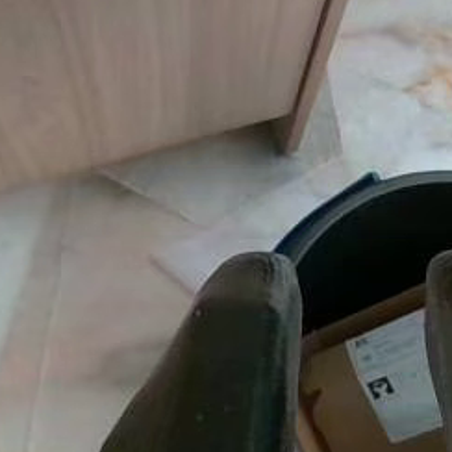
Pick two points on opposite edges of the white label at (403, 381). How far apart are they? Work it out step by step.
Physical span ~ 8.9 cm
Opposite edges: (383, 324), (422, 433)
Apparent span = sqrt((422 - 383)**2 + (433 - 324)**2) = 116 px
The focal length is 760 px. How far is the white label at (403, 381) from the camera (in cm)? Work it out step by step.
Depth = focal length * physical span / apparent span = 760 * 8.9 / 116 = 58.3 cm
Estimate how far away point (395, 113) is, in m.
0.86
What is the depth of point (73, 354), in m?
0.70
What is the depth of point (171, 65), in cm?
57.0
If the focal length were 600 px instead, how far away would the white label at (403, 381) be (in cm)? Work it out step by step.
Depth = focal length * physical span / apparent span = 600 * 8.9 / 116 = 46.0 cm
